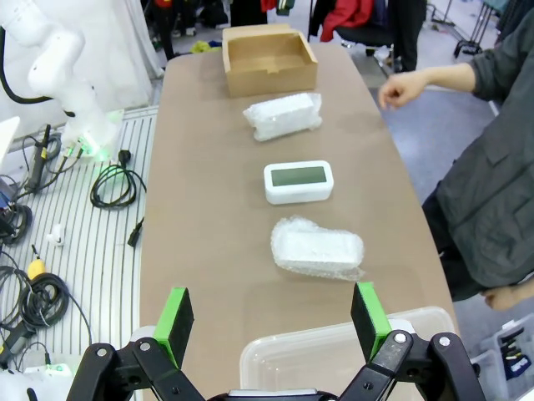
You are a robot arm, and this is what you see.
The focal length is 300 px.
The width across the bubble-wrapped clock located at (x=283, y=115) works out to 85 millimetres.
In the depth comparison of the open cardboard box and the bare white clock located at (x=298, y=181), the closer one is the bare white clock.
